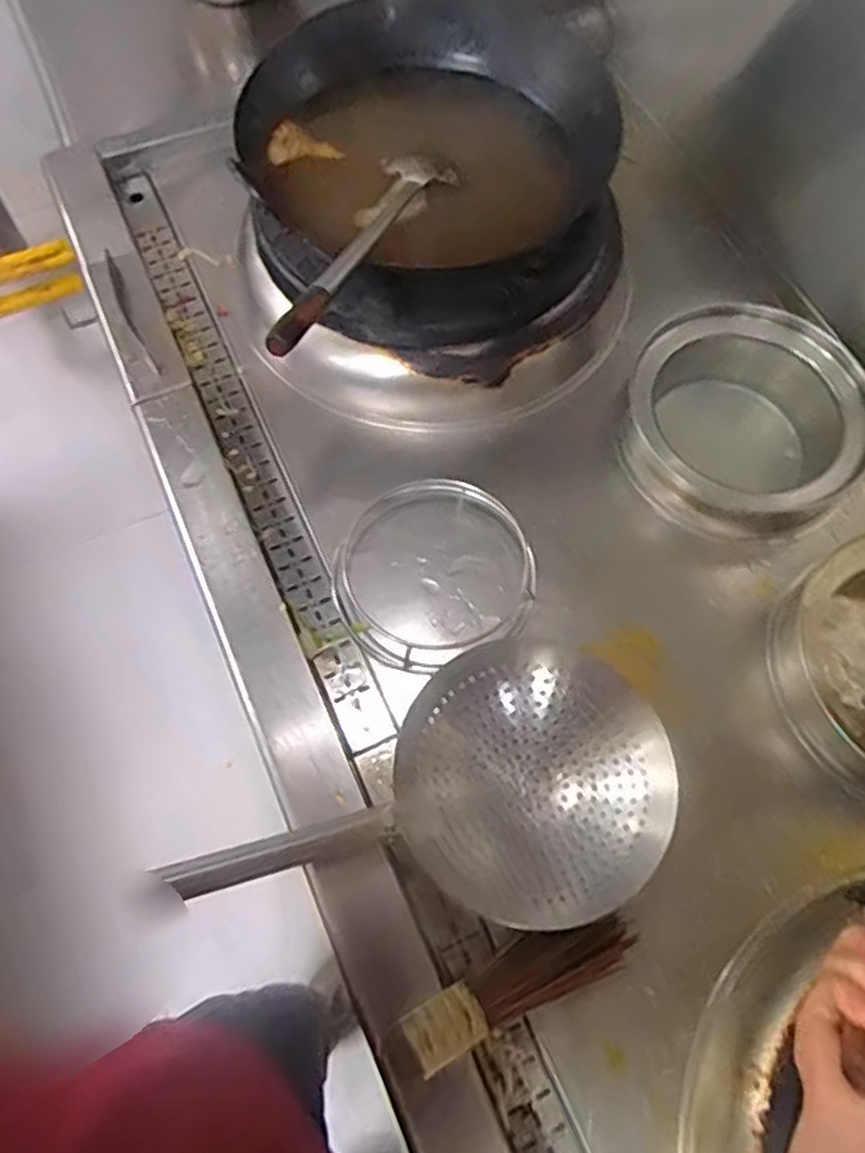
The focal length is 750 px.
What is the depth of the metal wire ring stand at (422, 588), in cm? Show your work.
Edges: (331, 581), (536, 581)
Real span ≈ 24.7 cm
Span in pixels = 536 - 331 = 205 px
Depth = focal length · real span / span in pixels = 750 · 24.7 / 205 = 90.4 cm
